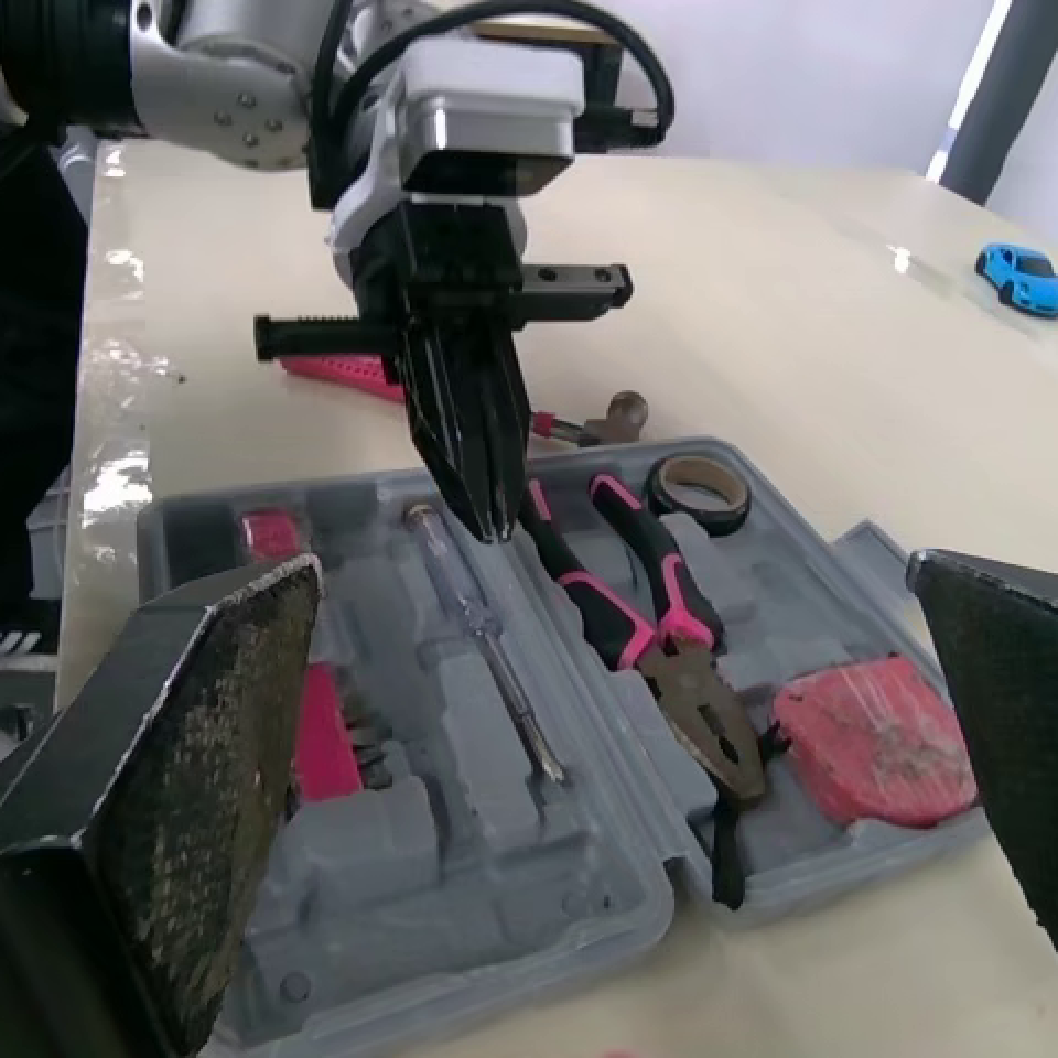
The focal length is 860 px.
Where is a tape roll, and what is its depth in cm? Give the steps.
Pixel: (697, 486)
Edge pixels: (652, 473), (748, 512)
Span in pixels = √((748 - 652)² + (512 - 473)²) = 104 px
True span ≈ 4.1 cm
Distance from the camera = focal length × true span / span in pixels = 860 × 4.1 / 104 = 33.9 cm
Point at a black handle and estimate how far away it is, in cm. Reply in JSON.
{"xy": [688, 618], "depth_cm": 28.7}
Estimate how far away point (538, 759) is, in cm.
24.5
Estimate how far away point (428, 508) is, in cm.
32.3
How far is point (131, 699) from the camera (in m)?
0.063
